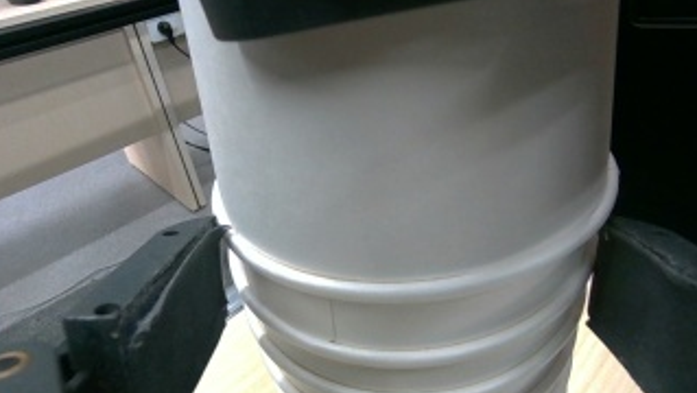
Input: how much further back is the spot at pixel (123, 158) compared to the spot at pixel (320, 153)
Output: The range offset of the spot at pixel (123, 158) beyond the spot at pixel (320, 153) is 2.046 m.
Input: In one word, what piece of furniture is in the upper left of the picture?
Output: Desk
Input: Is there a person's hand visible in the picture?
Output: No
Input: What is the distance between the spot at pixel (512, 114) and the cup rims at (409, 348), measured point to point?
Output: The real-world distance between the spot at pixel (512, 114) and the cup rims at (409, 348) is approximately 0.040 m.
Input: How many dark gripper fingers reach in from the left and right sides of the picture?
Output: Two
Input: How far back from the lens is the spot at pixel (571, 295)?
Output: From the lens, the spot at pixel (571, 295) is about 0.082 m away.
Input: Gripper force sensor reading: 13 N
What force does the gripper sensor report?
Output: 13 N
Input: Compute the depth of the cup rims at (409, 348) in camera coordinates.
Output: Along the camera's viewing axis, the cup rims at (409, 348) is 0.076 m out.
